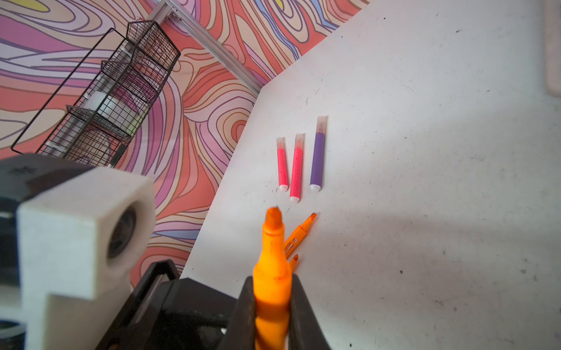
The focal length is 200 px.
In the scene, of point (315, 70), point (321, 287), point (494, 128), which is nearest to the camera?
point (494, 128)

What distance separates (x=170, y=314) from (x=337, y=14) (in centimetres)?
62.8

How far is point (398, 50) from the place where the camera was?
0.946 ft

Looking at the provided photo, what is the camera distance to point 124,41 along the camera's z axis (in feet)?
1.741

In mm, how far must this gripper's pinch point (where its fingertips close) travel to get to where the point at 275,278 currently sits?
29

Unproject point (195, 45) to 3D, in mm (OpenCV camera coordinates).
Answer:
(-252, -416, 672)

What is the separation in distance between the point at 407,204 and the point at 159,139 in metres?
0.624

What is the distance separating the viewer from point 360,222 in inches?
8.45

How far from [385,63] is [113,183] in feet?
1.185

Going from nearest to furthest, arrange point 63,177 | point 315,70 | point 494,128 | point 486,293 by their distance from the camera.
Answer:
point 63,177
point 486,293
point 494,128
point 315,70

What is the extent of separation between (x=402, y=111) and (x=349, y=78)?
0.477ft

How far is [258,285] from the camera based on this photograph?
7.3 centimetres

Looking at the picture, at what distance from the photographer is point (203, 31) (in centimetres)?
66.5

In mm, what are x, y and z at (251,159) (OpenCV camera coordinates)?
(-46, -36, 514)

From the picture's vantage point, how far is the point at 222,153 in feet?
2.298

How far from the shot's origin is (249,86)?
0.772 meters

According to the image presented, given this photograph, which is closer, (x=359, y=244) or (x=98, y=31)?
(x=359, y=244)

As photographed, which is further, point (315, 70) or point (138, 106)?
point (138, 106)

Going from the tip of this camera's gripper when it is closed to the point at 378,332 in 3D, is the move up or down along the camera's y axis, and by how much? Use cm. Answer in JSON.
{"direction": "down", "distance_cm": 7.1}

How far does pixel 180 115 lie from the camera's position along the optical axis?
627 mm

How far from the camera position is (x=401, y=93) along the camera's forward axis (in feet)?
0.821

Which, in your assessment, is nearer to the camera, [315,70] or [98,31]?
[315,70]

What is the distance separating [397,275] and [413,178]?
0.290 ft

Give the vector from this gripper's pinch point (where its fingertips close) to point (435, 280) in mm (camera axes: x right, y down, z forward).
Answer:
(128, 25, 55)

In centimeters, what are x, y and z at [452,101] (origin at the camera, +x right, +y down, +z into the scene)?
(18.5, -6.9, 19.8)

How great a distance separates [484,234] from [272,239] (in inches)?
6.77

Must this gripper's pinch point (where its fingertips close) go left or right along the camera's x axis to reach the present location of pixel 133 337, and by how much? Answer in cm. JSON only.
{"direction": "left", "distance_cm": 6.2}
